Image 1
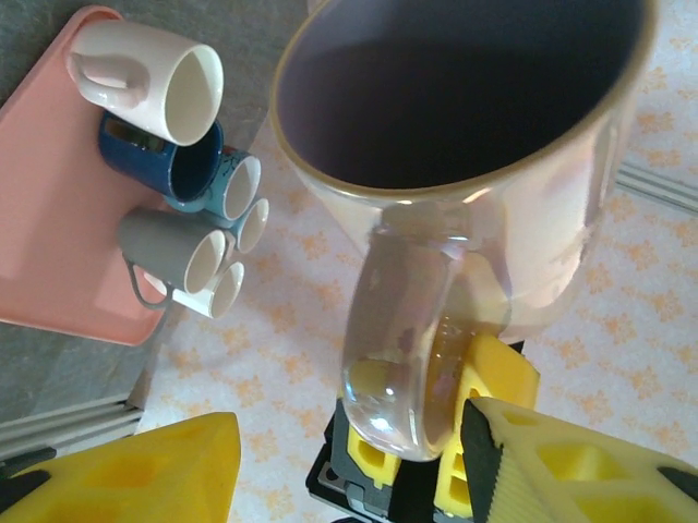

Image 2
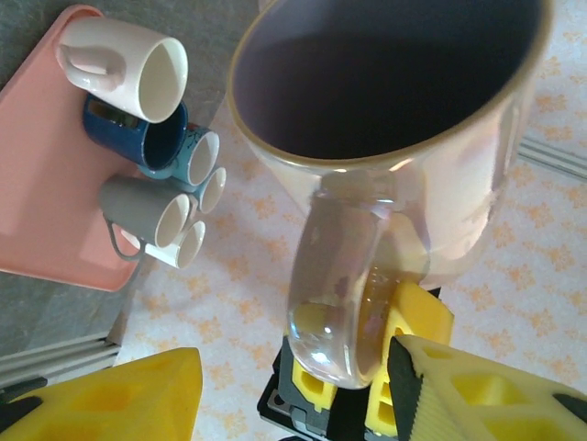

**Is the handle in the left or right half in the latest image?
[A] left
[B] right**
[A] left

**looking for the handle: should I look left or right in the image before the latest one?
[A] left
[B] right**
[A] left

